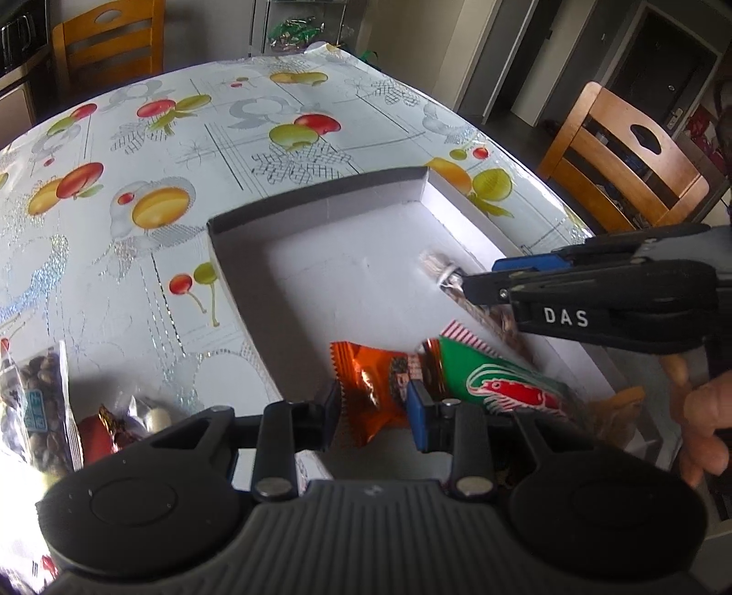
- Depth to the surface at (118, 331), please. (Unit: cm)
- 17.7 cm
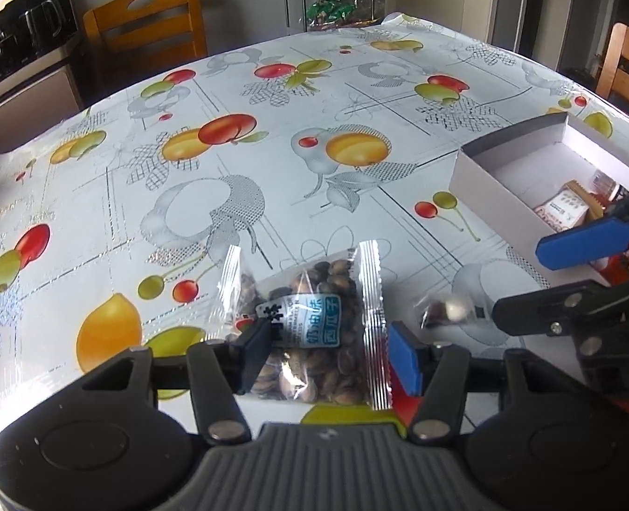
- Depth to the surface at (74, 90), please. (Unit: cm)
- 75.5 cm
